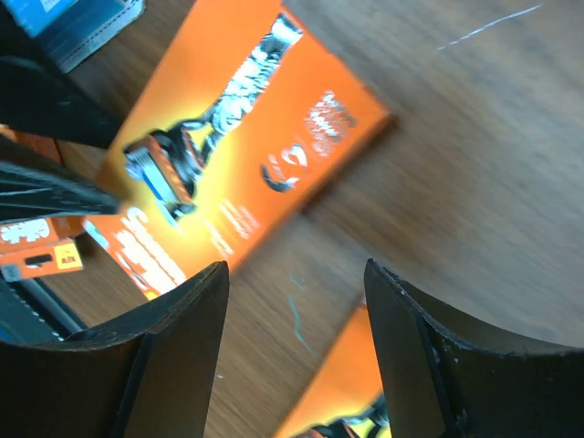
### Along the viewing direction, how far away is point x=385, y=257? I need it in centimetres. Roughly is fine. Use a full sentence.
Looking through the camera, point x=385, y=257 is about 19 centimetres away.

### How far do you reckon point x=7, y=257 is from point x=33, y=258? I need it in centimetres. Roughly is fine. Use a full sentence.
The Euclidean distance from point x=7, y=257 to point x=33, y=258 measures 3 centimetres.

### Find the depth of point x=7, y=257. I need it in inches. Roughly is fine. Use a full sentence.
Point x=7, y=257 lies at roughly 11 inches from the camera.

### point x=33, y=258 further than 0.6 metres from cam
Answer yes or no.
no

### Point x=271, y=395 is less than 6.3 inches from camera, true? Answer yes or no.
no

